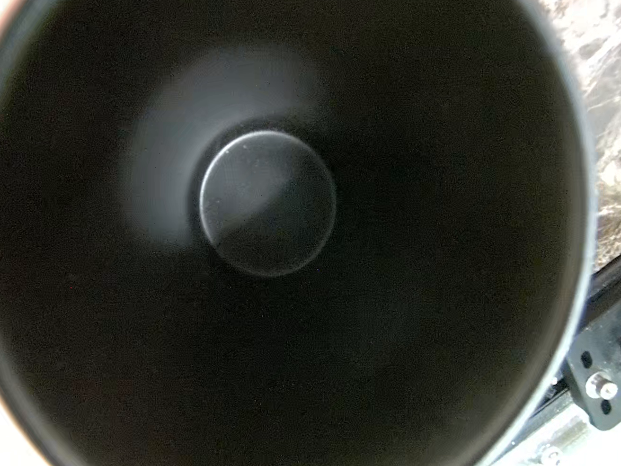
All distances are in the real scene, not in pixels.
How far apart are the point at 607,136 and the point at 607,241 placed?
0.176 ft

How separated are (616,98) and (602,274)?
3.47 inches

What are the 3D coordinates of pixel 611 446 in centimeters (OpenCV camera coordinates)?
(18.8, 12.5, 20.7)

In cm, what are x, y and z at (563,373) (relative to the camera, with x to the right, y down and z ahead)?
(14.5, 7.6, 18.9)

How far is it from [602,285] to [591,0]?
0.138 meters

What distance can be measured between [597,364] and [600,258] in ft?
0.180

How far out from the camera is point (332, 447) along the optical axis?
6.0 cm

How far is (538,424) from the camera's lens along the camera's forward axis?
0.194 m

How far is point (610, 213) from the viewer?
0.604 ft

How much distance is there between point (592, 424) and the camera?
193 mm

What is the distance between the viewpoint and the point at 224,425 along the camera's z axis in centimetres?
6.1

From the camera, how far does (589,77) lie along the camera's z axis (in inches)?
6.60

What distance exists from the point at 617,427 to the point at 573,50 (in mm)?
210

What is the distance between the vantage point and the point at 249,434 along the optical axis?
0.202 feet

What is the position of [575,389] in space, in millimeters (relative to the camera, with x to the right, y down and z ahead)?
(151, 83, 187)

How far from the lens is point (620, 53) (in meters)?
0.169

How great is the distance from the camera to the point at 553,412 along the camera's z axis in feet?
0.640
